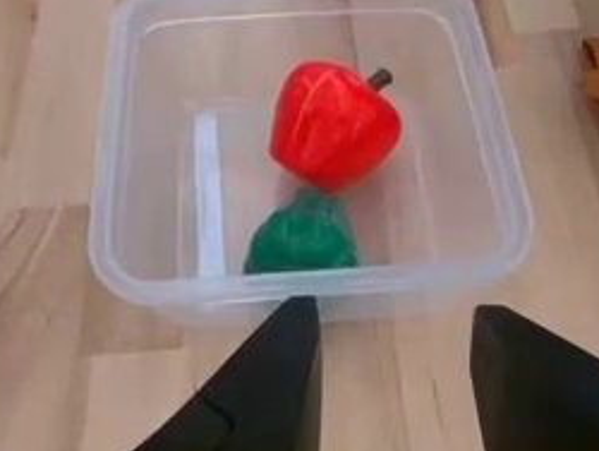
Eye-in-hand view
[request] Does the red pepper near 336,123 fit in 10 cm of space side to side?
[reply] Yep
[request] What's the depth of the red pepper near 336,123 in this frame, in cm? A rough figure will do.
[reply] Approximately 35 cm
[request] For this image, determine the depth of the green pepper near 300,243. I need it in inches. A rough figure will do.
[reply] Approximately 12 in
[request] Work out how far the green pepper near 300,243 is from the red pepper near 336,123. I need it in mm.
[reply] Approximately 65 mm
